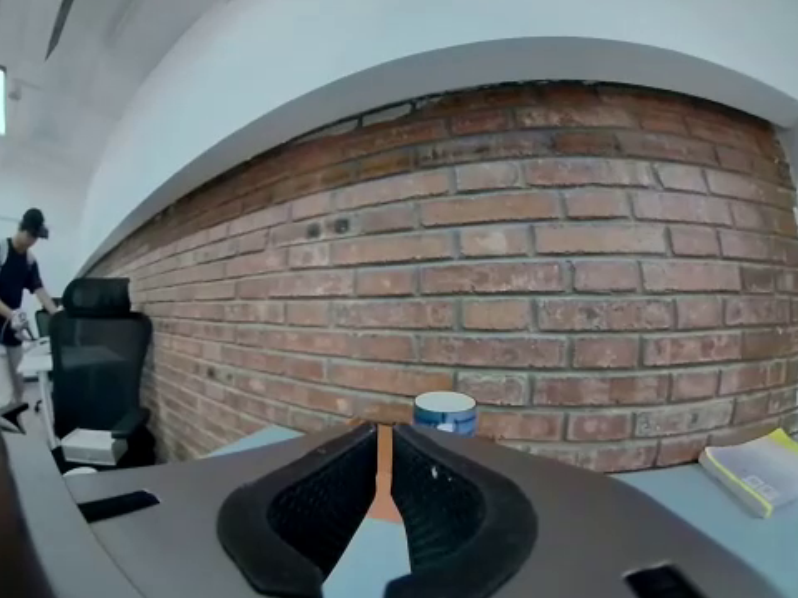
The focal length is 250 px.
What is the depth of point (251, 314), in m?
0.574
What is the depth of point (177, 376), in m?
0.742
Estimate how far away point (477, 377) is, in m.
0.374
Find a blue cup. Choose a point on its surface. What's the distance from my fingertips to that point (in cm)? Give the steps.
Where the fingertips would meet: pixel (366, 422), depth ≈ 10.7 cm
Blue cup: pixel (444, 411), depth ≈ 25.5 cm
Ahead = object depth - fingertip depth = 25.5 - 10.7 = 14.8 cm
Right of the fingertips ≈ 7.5 cm
Down from the fingertips ≈ 6.3 cm
Distance = sqrt(ahead^2 + right^2 + down^2) = sqrt(14.8^2 + 7.5^2 + 6.3^2) = 17.7 cm
